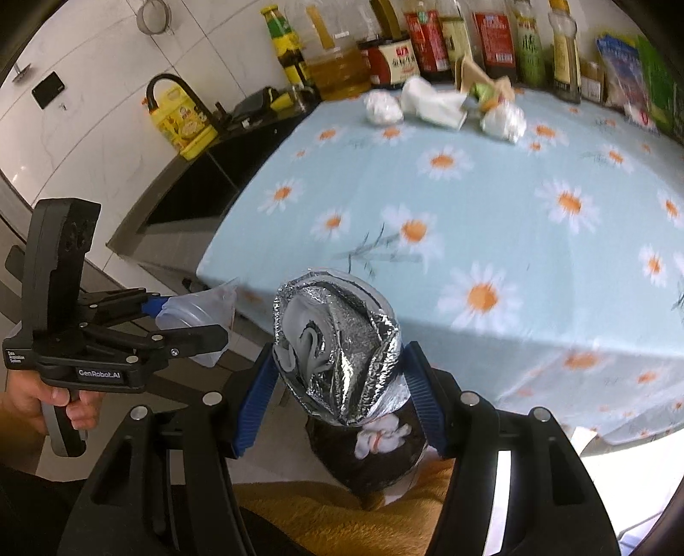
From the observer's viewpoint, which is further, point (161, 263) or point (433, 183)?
point (161, 263)

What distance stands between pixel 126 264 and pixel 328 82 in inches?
26.78

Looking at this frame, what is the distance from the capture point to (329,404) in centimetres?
9.1

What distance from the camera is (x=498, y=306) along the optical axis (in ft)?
0.469

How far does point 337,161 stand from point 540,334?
0.900 ft

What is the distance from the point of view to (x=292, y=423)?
0.986 m

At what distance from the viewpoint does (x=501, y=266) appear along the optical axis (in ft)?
0.505

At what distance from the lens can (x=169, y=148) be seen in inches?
23.21

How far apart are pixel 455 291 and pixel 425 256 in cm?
3.5

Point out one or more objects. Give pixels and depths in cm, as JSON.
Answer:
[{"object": "crumpled silver foil bag", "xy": [338, 347], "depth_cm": 9.5}]

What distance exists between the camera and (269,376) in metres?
0.101

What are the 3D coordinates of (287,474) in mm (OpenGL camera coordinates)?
(-213, -790, -865)

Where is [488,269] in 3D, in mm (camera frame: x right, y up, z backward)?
(101, 10, -157)

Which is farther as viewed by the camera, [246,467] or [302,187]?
[246,467]

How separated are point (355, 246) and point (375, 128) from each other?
0.209 m

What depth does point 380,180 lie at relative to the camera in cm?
24.4

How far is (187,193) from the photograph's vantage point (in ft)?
1.999

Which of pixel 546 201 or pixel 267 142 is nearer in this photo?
pixel 546 201
